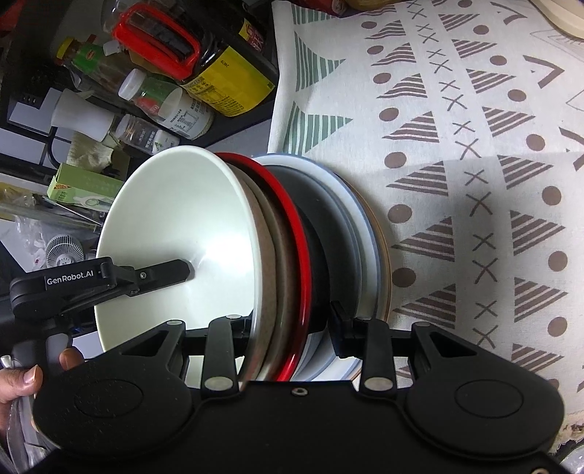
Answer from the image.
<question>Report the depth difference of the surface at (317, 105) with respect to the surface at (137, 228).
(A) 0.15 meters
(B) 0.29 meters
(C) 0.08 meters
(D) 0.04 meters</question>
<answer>C</answer>
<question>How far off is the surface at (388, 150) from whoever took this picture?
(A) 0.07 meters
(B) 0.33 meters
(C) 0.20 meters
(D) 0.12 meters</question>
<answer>C</answer>
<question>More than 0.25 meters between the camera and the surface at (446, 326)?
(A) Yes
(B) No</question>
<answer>B</answer>
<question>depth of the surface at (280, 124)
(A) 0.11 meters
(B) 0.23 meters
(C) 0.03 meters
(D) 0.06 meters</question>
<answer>B</answer>
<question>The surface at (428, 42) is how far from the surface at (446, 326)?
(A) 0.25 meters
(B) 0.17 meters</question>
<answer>A</answer>
